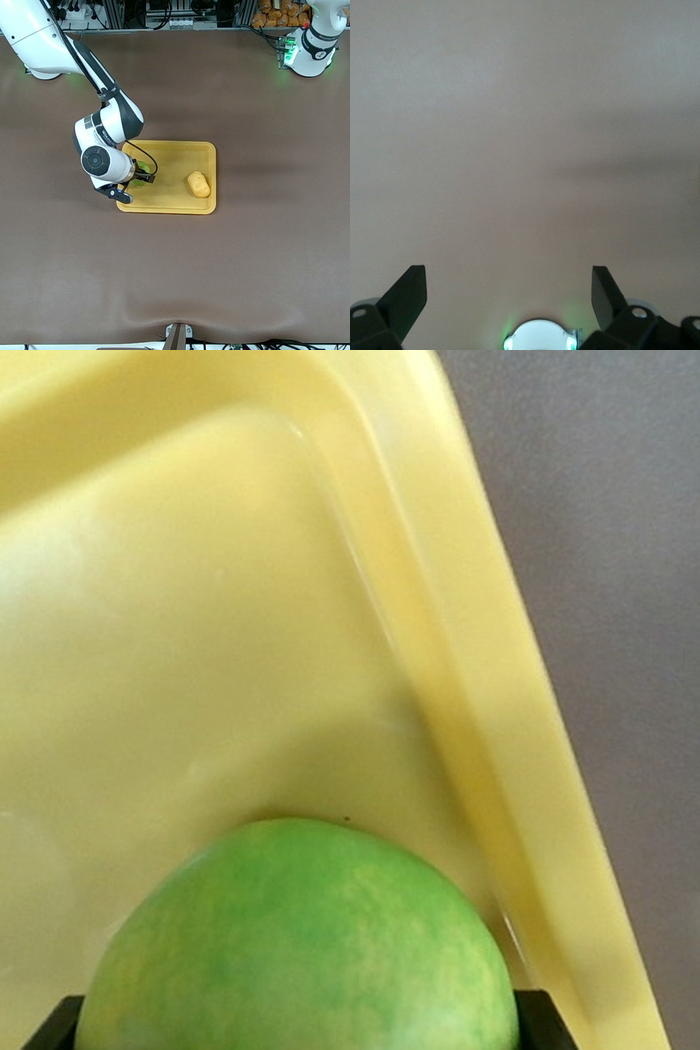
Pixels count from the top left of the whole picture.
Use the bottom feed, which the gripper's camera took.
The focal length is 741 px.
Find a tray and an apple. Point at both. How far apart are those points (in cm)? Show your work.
Tray: at (123, 608), depth: about 14.4 cm
Apple: at (300, 1006), depth: about 11.1 cm
Offset across the image: about 7.6 cm
Depth offset = 14.4 - 11.1 = 3.3 cm
Distance = sqrt(offset across the image^2 + depth offset^2) = sqrt(7.6^2 + 3.3^2) = 8.3 cm
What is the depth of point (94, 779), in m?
0.160
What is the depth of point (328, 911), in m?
0.121
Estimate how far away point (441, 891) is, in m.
0.136
